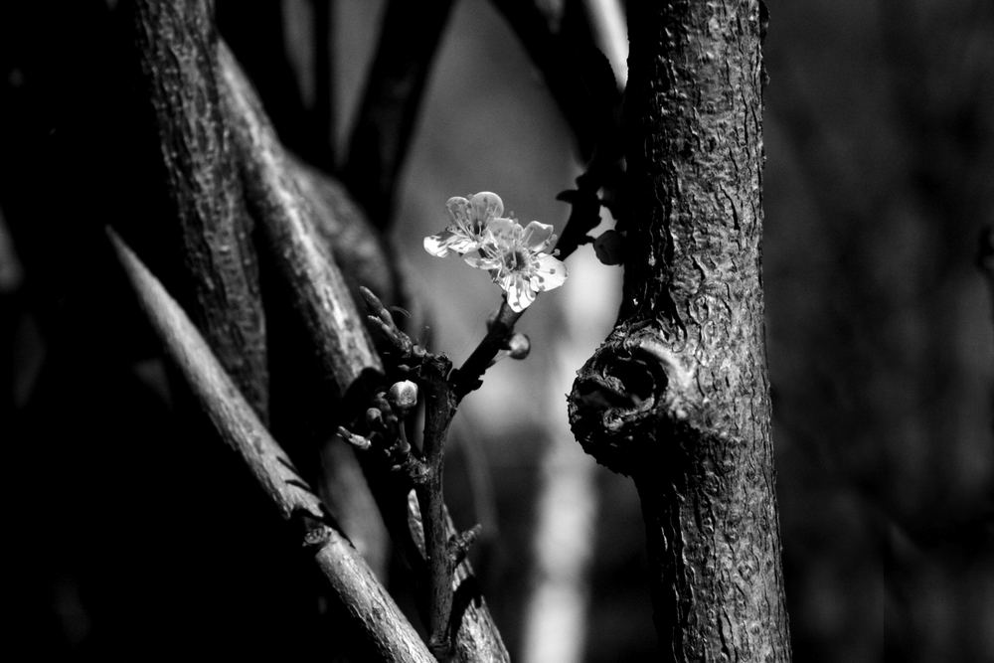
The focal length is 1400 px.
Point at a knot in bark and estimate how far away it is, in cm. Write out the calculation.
Location: (629, 399)
Opposite edges: (603, 464), (657, 333)
Size in pixels = √((657 - 603)² + (464 - 333)²) = 142 px
Physical size ≈ 3.2 cm
Distance = focal length · physical size / size in pixels = 1400 · 3.2 / 142 = 31.5 cm
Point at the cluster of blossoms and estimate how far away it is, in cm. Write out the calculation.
Location: (500, 248)
Opposite edges: (445, 206), (562, 284)
Size in pixels = √((562 - 445)² + (284 - 206)²) = 141 px
Physical size ≈ 3.4 cm
Distance = focal length · physical size / size in pixels = 1400 · 3.4 / 141 = 33.8 cm
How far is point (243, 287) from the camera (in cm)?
41.1
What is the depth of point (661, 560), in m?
0.33
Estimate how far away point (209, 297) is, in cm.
41.0
